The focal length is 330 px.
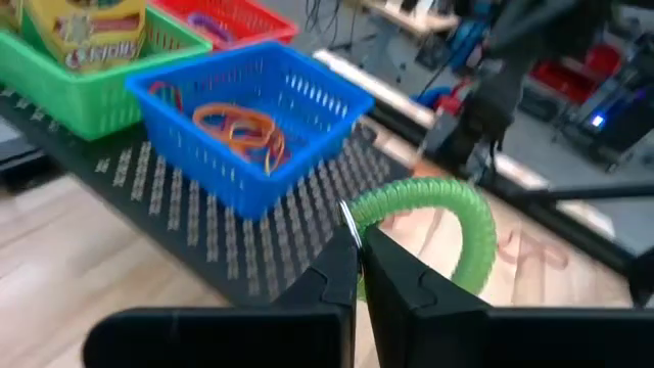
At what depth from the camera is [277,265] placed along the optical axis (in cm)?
20.7

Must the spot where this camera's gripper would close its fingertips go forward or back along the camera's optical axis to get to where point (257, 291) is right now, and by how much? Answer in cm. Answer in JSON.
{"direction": "forward", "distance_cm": 8.0}

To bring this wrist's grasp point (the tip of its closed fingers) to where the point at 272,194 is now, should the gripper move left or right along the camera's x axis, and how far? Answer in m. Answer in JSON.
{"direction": "left", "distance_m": 0.046}

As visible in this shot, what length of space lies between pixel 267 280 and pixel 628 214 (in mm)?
3382

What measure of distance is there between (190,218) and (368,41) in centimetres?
341.6

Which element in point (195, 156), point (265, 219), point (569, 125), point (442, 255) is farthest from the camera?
point (569, 125)

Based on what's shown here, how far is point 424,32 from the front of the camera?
1.646m

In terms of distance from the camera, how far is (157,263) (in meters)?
0.322

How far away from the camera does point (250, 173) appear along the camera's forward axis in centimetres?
17.8

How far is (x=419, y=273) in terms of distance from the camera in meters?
0.071

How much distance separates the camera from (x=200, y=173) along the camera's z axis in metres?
0.214

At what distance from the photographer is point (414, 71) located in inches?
126.30

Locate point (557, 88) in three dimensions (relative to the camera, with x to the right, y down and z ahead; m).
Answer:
(2.412, -1.044, 3.469)

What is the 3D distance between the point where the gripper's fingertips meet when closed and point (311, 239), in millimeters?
123

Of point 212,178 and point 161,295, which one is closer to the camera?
point 212,178

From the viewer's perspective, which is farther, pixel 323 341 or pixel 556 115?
pixel 556 115

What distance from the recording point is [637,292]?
54.4 cm

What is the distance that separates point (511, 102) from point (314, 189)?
41.8 centimetres

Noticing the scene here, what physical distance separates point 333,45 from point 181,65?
3.057 m

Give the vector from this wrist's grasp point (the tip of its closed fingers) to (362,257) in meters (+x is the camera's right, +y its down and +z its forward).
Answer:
(-0.001, 0.000, -0.020)

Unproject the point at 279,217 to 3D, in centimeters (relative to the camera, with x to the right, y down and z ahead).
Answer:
(-3.5, 2.1, 23.4)

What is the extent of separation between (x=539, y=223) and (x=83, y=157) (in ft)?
2.182

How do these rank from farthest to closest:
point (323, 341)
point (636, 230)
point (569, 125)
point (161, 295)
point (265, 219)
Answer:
point (569, 125) > point (636, 230) > point (161, 295) > point (265, 219) > point (323, 341)

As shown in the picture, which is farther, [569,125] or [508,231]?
[569,125]

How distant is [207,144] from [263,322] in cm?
16.4

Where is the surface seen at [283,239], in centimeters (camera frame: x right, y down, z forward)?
(-3.1, 3.5, 22.2)

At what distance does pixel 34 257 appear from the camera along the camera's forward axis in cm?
28.9
